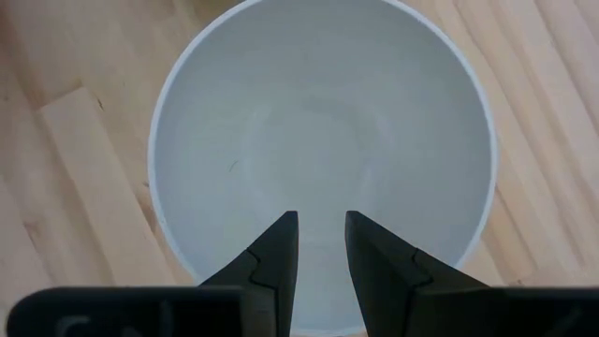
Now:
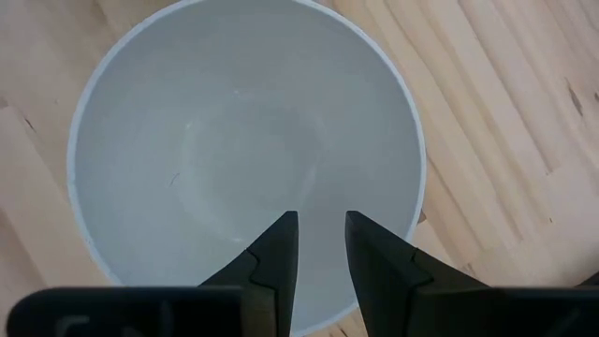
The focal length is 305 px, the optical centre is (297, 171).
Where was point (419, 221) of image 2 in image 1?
[470, 233]
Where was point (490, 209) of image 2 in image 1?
[550, 228]
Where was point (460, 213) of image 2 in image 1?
[514, 229]
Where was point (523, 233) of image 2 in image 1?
[586, 258]
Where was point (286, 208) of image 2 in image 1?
[335, 206]
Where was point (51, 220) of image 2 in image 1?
[113, 197]
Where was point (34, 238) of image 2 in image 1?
[97, 212]
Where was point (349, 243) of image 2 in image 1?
on the gripper
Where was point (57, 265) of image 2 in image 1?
[116, 239]
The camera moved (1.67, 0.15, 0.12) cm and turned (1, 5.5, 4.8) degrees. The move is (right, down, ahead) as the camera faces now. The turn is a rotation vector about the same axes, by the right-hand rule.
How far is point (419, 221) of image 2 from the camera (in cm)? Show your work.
Match in image 1: (470, 233)
Lens distortion: small
Corrected for the turn = (470, 233) rotated by (-1, -5.5, -4.8) degrees = (438, 223)
Disparity in x = 438 − 419 = 19 px
Pixels from centre = 438 − 297 = 141 px
Depth = (focal length × move right − pixels from centre × move ahead) ÷ disparity = (305 × 1.67 − 141 × 0.12) ÷ 19 = (509.35 − 16.92) ÷ 19 = 492.43 ÷ 19 = 25.9 cm
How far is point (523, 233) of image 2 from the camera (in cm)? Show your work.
Match in image 1: (586, 258)
Lens distortion: small
Corrected for the turn = (586, 258) rotated by (-1, -5.5, -4.8) degrees = (542, 235)
Disparity in x = 542 − 523 = 19 px
Pixels from centre = 542 − 297 = 245 px
Depth = (focal length × move right − pixels from centre × move ahead) ÷ disparity = (305 × 1.67 − 245 × 0.12) ÷ 19 = (509.35 − 29.4) ÷ 19 = 479.95 ÷ 19 = 25.3 cm
